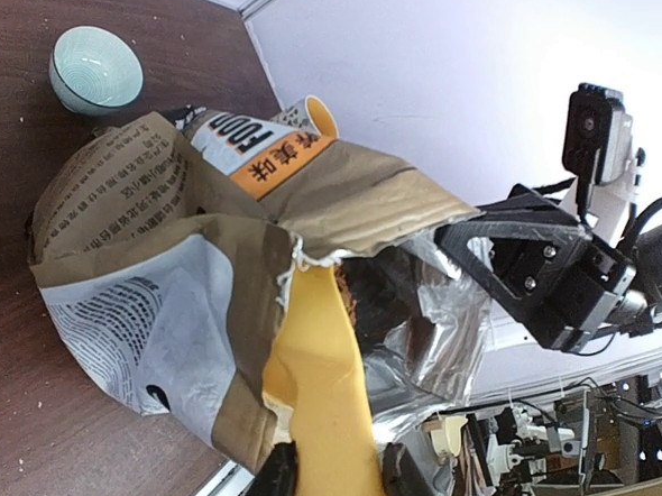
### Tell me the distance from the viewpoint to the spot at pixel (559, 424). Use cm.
roughly 67 cm

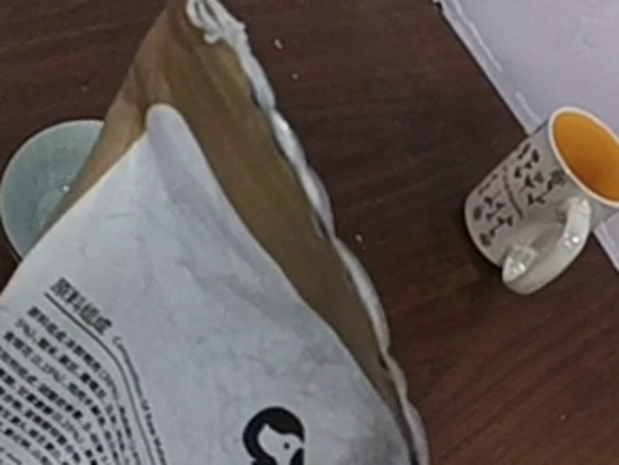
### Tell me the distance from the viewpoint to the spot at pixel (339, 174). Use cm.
roughly 54 cm

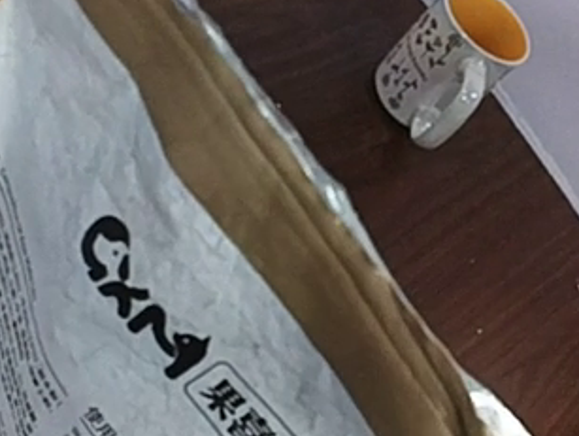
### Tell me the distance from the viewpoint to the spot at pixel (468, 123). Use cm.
roughly 60 cm

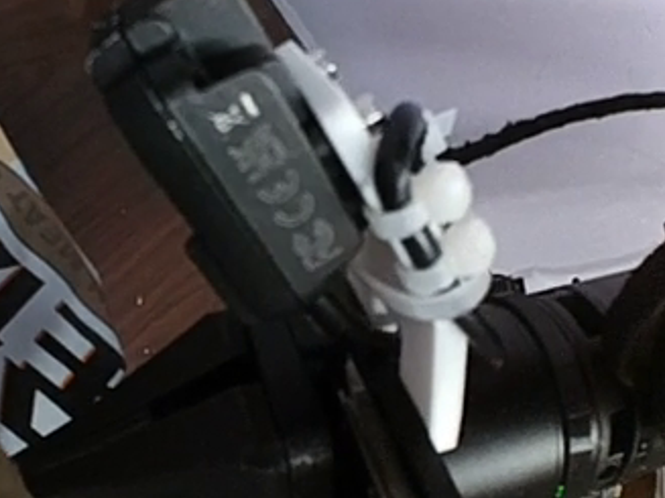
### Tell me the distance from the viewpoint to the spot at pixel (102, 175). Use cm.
roughly 42 cm

